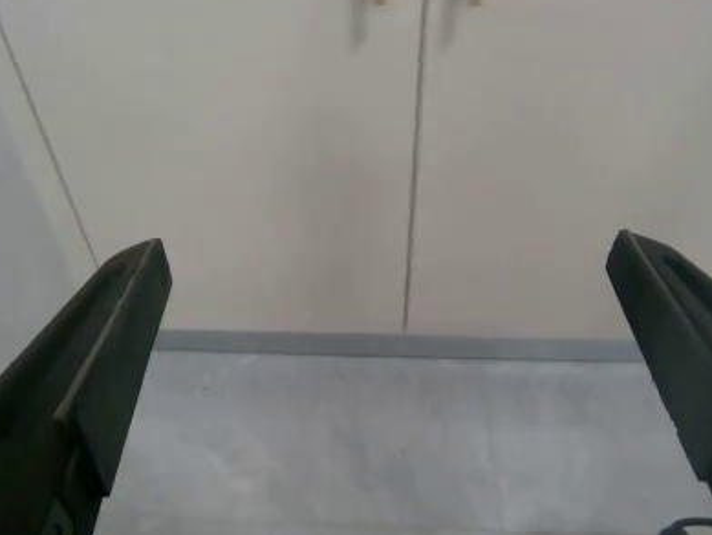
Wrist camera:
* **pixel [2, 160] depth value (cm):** 59.5
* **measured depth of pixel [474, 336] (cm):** 80.0
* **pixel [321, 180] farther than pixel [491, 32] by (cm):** 10.7
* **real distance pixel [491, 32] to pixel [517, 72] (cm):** 4.7
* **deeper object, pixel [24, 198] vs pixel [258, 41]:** pixel [24, 198]
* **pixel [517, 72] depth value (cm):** 55.6
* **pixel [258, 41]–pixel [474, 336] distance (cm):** 46.6
